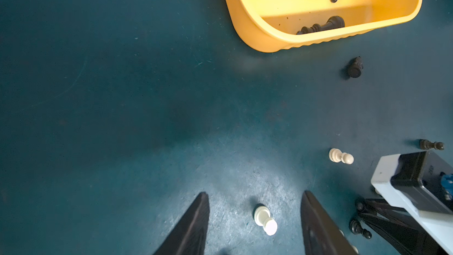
Relative to the gripper's fingertips, the more distant of the brown pawn at <424, 143> and the yellow storage box at <273, 5> is the brown pawn.
If the brown pawn at <424, 143> were picked up and set down at the white pawn at <337, 156>, it would have traveled across the image to the left.
the on-screen vertical direction for getting the white pawn at <337, 156> to the yellow storage box at <273, 5> is up
